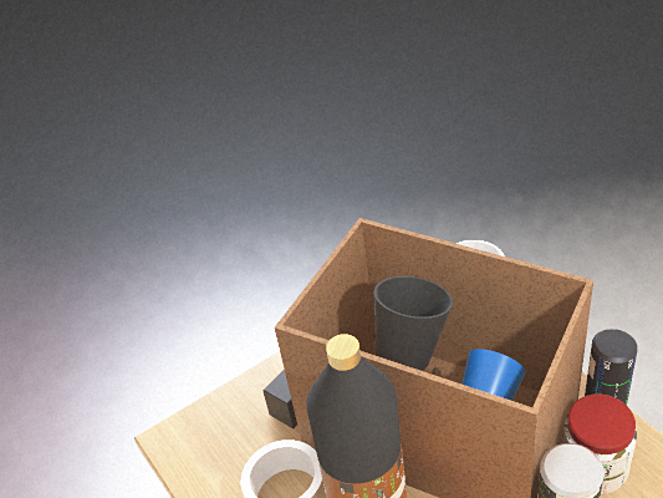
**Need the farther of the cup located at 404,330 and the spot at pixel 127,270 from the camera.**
The spot at pixel 127,270

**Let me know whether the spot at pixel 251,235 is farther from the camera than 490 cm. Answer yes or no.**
No

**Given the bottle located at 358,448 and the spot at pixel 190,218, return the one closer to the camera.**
The bottle located at 358,448

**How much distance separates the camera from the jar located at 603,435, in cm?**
88.9 cm

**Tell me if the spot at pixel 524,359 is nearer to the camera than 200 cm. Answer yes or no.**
Yes

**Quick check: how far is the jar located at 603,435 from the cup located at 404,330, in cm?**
25.2 cm

